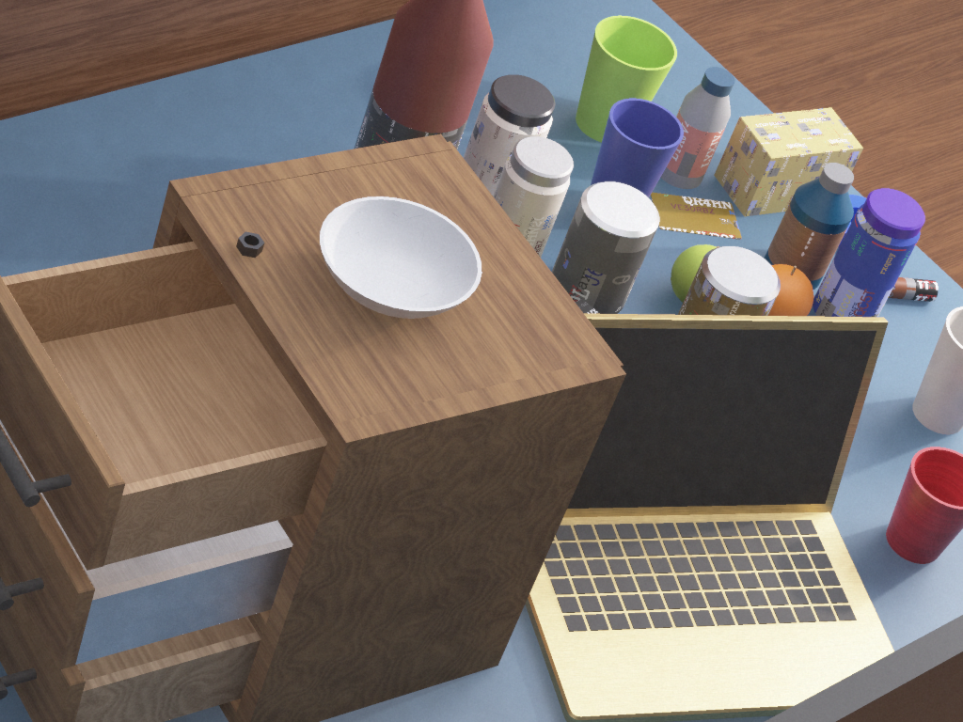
The distance from the camera to the can at (606, 245) is 2.2 metres.
The distance between the lens and point (615, 70) is 2.4 metres.
Of the two, point (413, 392) and the bottle at (814, 224), the one nearest the camera is point (413, 392).
